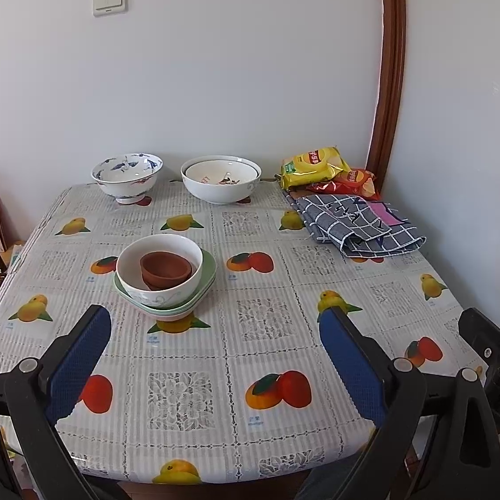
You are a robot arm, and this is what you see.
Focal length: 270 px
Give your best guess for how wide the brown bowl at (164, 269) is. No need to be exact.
7 centimetres
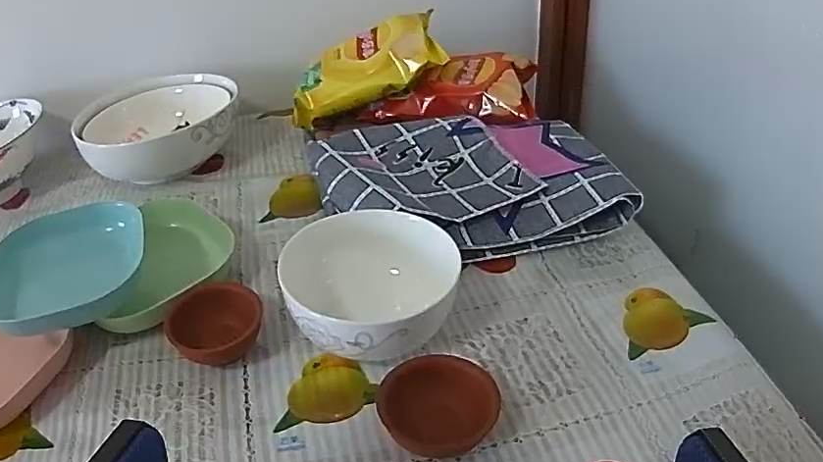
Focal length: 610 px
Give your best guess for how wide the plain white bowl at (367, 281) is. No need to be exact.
12 centimetres
